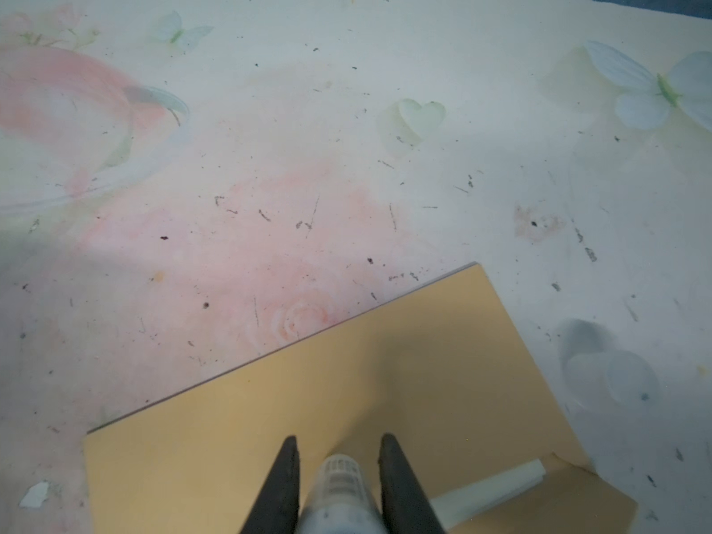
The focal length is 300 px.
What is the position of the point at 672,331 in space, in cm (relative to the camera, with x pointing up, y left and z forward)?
(-3.4, -17.5, 17.8)

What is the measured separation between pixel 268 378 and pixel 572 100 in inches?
10.88

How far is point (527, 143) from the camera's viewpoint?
0.22 m

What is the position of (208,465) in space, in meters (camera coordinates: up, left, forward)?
(-0.087, 0.070, 0.133)

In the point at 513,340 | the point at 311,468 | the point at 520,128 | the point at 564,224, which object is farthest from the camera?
the point at 520,128

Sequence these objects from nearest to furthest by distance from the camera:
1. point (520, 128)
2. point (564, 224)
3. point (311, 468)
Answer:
1. point (311, 468)
2. point (564, 224)
3. point (520, 128)

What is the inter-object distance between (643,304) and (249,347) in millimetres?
222

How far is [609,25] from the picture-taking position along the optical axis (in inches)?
10.62

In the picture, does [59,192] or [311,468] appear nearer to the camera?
[311,468]

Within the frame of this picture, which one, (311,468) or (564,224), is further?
(564,224)

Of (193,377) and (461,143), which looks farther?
(461,143)

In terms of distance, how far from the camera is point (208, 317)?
0.16 metres

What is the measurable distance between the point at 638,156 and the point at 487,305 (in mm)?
157

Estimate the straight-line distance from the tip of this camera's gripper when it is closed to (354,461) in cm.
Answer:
5.4

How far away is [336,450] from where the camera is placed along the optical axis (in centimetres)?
14.0

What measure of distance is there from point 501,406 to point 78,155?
0.951 feet

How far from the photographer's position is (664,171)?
0.719 feet

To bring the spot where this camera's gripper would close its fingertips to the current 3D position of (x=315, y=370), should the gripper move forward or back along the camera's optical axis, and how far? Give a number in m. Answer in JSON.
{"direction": "forward", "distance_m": 0.061}

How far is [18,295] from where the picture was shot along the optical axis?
0.15 m

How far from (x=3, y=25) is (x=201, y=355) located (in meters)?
0.30

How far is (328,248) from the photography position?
0.586 feet

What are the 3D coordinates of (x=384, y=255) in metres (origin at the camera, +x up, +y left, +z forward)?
(0.006, -0.017, 0.180)

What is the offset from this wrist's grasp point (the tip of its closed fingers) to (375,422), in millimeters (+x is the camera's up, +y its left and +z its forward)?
(-17, -17, 54)

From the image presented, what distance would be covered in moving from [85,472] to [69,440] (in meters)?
0.02

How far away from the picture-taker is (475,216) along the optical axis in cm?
19.4

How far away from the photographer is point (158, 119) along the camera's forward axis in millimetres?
202

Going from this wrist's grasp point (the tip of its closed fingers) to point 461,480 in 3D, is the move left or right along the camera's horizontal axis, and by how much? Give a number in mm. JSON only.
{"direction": "right", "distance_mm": 56}
